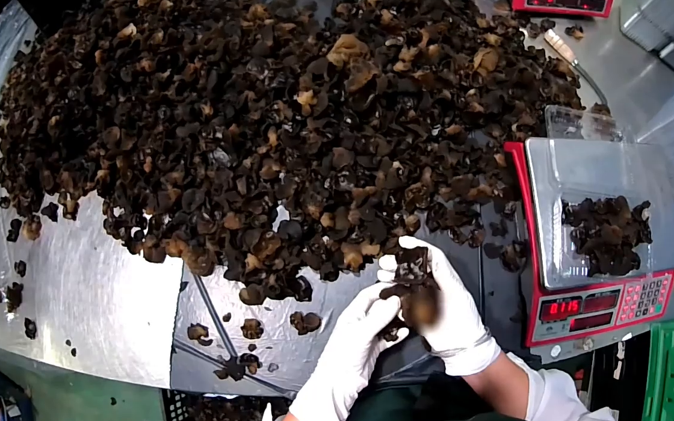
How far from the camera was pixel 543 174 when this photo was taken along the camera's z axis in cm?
46.0

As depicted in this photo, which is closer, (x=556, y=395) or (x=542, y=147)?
(x=556, y=395)

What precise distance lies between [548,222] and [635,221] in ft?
0.45

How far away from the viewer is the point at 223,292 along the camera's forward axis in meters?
0.55

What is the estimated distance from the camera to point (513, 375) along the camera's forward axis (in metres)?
0.34

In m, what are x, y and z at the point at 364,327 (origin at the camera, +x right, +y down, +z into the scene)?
(0.027, 0.125, 0.382)

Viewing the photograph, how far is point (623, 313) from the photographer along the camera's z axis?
0.45 m

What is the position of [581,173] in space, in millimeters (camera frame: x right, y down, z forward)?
(360, -51, 461)

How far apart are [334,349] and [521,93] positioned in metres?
0.55

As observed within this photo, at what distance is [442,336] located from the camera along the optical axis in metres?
0.37

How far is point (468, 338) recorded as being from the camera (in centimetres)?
36.1

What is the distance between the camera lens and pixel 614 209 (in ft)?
1.29

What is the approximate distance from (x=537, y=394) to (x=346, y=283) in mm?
311

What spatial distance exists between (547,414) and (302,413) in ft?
0.87

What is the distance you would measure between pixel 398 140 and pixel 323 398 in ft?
1.23

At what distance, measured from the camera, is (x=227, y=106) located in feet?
1.86

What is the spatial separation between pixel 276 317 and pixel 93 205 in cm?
40.9

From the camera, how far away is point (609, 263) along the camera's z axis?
1.296ft

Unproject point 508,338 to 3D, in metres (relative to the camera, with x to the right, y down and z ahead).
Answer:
(0.266, 0.210, 0.522)
